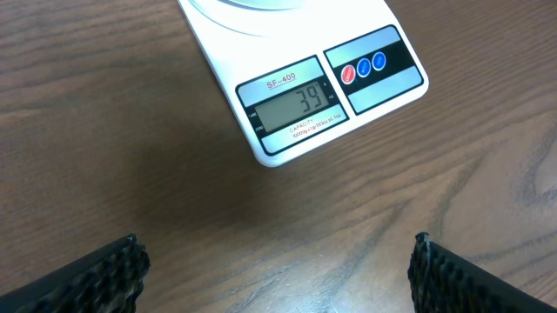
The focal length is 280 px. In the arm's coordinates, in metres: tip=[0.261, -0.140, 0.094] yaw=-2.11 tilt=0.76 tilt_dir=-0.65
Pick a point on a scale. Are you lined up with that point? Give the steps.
Scale: pixel (316, 65)
Spot straight below the gripper: (263, 250)
Gap right in the image ≈ 0.034 m
Gap up in the image ≈ 0.131 m
Image right, in the arm's axes = (cos(yaw), sin(yaw)) = (cos(-2.11), sin(-2.11)) = (-0.513, -0.858)
Image up, in the arm's axes = (-sin(yaw), cos(yaw)) = (0.858, -0.513)
Move = gap right × image right + gap up × image up = 0.034 × (-0.513, -0.858) + 0.131 × (0.858, -0.513) = (0.095, -0.096) m
Goal = tip + move = (0.261, -0.140) + (0.095, -0.096) = (0.356, -0.236) m
Distance to move = √(0.095² + (-0.096)²) = 0.135 m
Lined up (within 0.02 m)? 0.135 ≥ 0.02, so no
